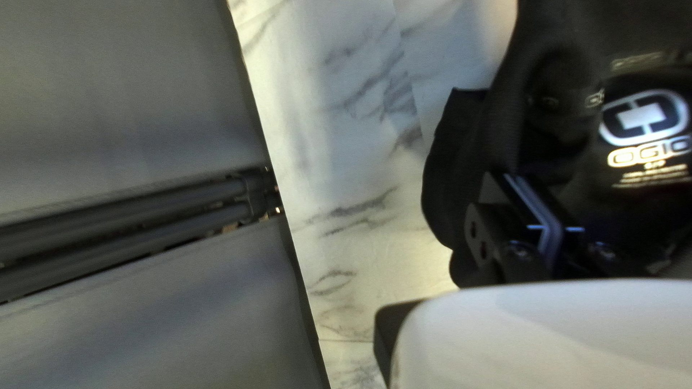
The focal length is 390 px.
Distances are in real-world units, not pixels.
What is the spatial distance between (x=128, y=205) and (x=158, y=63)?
124 mm

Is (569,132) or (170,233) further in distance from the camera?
(170,233)

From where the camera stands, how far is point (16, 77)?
0.242m

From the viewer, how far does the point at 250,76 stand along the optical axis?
0.366 m

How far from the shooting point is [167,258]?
1.016 feet

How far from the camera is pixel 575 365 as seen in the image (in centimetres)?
6.3

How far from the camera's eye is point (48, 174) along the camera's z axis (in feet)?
0.809

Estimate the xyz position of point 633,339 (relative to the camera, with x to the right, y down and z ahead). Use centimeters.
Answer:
(4.9, 2.3, 6.6)

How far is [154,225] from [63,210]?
0.205ft

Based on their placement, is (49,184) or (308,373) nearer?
(49,184)

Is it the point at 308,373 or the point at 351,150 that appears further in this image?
the point at 308,373

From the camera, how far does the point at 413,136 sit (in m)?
0.297

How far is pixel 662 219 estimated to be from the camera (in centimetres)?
19.0

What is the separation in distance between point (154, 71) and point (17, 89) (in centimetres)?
9.7

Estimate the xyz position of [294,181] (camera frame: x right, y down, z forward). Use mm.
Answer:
(-50, -21, 367)

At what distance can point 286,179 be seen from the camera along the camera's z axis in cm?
37.1

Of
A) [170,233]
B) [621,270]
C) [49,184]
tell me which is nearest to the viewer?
[621,270]

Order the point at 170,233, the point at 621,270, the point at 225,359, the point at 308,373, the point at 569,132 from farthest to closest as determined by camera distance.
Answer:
the point at 308,373 > the point at 225,359 > the point at 170,233 > the point at 569,132 > the point at 621,270

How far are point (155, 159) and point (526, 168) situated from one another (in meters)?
0.267

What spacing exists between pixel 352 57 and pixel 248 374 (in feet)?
0.953

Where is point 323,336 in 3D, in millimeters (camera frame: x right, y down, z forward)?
(-24, 133, 391)

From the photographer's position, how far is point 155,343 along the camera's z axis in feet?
0.957
